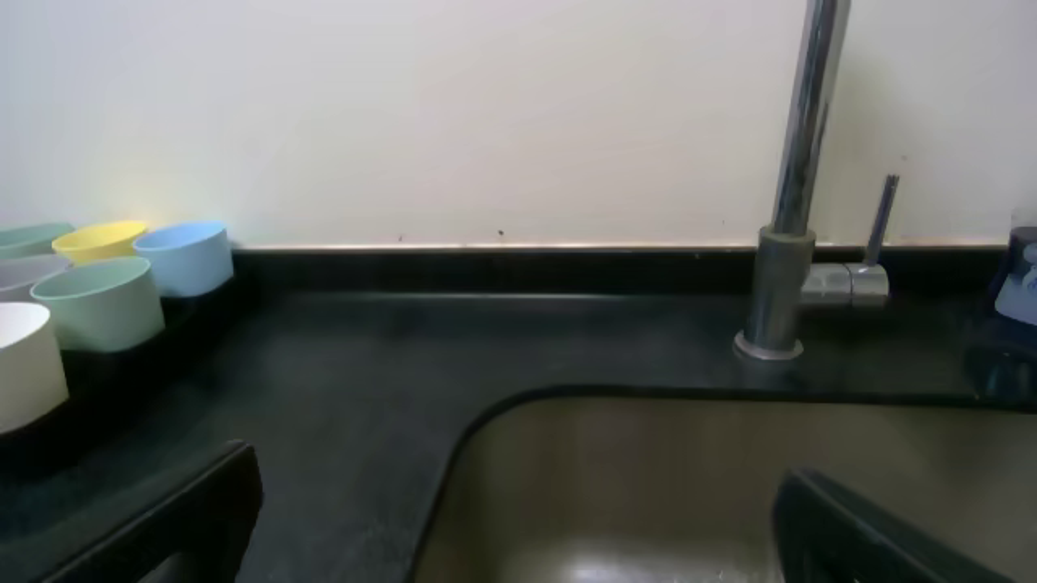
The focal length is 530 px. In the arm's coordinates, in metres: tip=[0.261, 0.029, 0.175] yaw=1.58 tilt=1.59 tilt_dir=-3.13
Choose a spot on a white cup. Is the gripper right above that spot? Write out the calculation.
White cup: at (34, 389)
Where the gripper would land: below the picture
Offset right in the picture: about -0.321 m
Offset up in the picture: about 0.190 m
Picture right, in the arm's axes = (cos(yaw), sin(yaw)) = (cos(1.58), sin(1.58)) = (-0.009, 1.000)
Picture up, in the arm's axes = (-sin(yaw), cos(yaw)) = (-1.000, -0.009)
Move = offset right * picture right + offset up * picture up = -0.321 * (-0.009, 1.000) + 0.190 * (-1.000, -0.009) = (-0.187, -0.323) m
Target = tip + move = (0.261, 0.029) + (-0.187, -0.323) = (0.074, -0.294) m
Distance to move = sqrt((-0.187)^2 + (-0.323)^2) = 0.373 m
Lined up (within 0.02 m)? 0.373 >= 0.02, so no
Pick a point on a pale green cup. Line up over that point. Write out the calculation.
Pale green cup: at (99, 297)
Where the gripper would land: below the picture
Offset right in the picture: about -0.314 m
Offset up in the picture: about 0.257 m
Picture right, in the arm's axes = (cos(yaw), sin(yaw)) = (cos(1.58), sin(1.58)) = (-0.009, 1.000)
Picture up, in the arm's axes = (-sin(yaw), cos(yaw)) = (-1.000, -0.009)
Move = offset right * picture right + offset up * picture up = -0.314 * (-0.009, 1.000) + 0.257 * (-1.000, -0.009) = (-0.254, -0.316) m
Target = tip + move = (0.261, 0.029) + (-0.254, -0.316) = (0.007, -0.287) m
Distance to move = sqrt((-0.254)^2 + (-0.316)^2) = 0.405 m
Lined up to begin with (within 0.02 m)? 0.405 >= 0.02, so no
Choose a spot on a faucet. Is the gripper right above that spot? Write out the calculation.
Faucet: at (794, 284)
Where the gripper would land: below the picture
Offset right in the picture: about 0.185 m
Offset up in the picture: about 0.270 m
Picture right, in the arm's axes = (cos(yaw), sin(yaw)) = (cos(1.58), sin(1.58)) = (-0.009, 1.000)
Picture up, in the arm's axes = (-sin(yaw), cos(yaw)) = (-1.000, -0.009)
Move = offset right * picture right + offset up * picture up = 0.185 * (-0.009, 1.000) + 0.270 * (-1.000, -0.009) = (-0.272, 0.183) m
Target = tip + move = (0.261, 0.029) + (-0.272, 0.183) = (-0.011, 0.212) m
Distance to move = sqrt((-0.272)^2 + 0.183^2) = 0.328 m
Lined up (within 0.02 m)? 0.328 >= 0.02, so no
